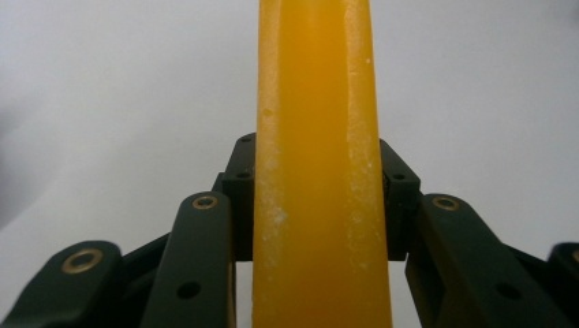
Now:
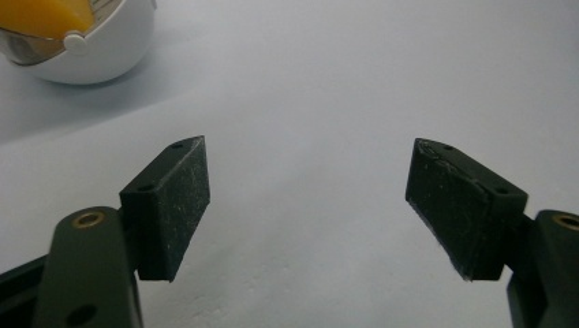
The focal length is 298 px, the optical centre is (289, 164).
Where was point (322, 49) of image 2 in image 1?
[176, 86]
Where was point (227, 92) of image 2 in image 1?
[75, 188]
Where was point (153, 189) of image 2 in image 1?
on the gripper
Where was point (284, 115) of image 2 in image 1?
[141, 197]
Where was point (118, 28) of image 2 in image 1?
out of view
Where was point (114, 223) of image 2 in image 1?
on the gripper
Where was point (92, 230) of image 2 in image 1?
on the gripper
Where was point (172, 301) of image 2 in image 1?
out of view
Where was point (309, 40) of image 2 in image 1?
[158, 77]
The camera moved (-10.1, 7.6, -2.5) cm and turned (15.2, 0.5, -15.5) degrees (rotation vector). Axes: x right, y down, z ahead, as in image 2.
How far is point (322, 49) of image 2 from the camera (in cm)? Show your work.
Match in image 1: (176, 86)
Lens distortion: small
Corrected for the turn = (176, 86) rotated by (-15.2, -0.5, 15.5) degrees = (192, 139)
Shift in x = 192 - 322 = -130 px
Pixels from centre = 192 - 289 = -97 px
Depth = (focal length * move right - pixels from centre * move ahead) / shift = (298 * (-10.1) - (-97) * (-2.5)) / (-130) = (-3009.8 - 242.5) / (-130) = -3252.3 / (-130) = 25.0 cm
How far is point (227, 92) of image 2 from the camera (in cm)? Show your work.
Match in image 1: (75, 188)
Lens distortion: small
Corrected for the turn = (75, 188) rotated by (-15.2, -0.5, 15.5) degrees = (55, 208)
Shift in x = 55 - 227 = -172 px
Pixels from centre = 55 - 289 = -234 px
Depth = (focal length * move right - pixels from centre * move ahead) / shift = (298 * (-10.1) - (-234) * (-2.5)) / (-172) = (-3009.8 - 585) / (-172) = -3594.8 / (-172) = 20.9 cm
